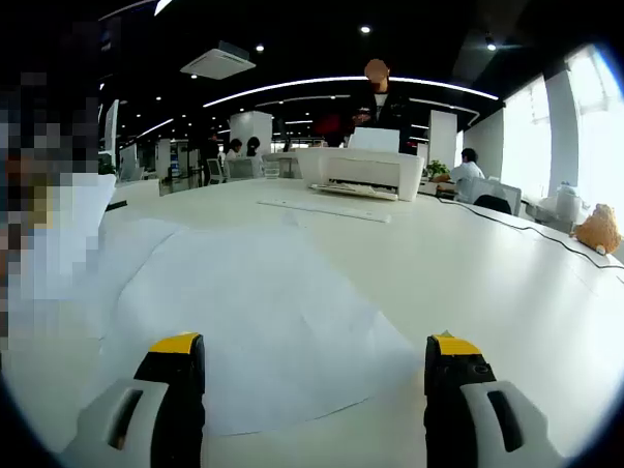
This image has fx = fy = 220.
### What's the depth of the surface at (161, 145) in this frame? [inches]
176.6 inches.

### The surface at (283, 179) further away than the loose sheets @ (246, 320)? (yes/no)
Yes.

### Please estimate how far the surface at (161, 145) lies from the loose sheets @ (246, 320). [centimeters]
639.9 centimeters.

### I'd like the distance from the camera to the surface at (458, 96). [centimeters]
322.4 centimeters.

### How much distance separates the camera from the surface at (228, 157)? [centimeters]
332.8 centimeters.

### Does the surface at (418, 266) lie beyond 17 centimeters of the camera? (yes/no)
Yes.

